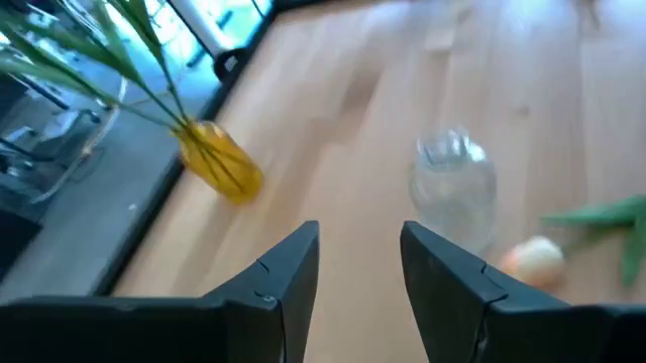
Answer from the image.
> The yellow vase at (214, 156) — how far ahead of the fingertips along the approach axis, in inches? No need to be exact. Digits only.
11
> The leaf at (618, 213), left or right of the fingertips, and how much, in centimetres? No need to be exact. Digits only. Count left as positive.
-24
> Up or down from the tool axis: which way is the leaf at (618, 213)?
down
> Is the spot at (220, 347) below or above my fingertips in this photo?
Below.
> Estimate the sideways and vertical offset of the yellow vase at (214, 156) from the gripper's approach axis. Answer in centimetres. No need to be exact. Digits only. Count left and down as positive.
14, 4
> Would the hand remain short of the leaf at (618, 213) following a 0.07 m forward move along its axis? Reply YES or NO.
YES.
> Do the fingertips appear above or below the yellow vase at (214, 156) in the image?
Below.
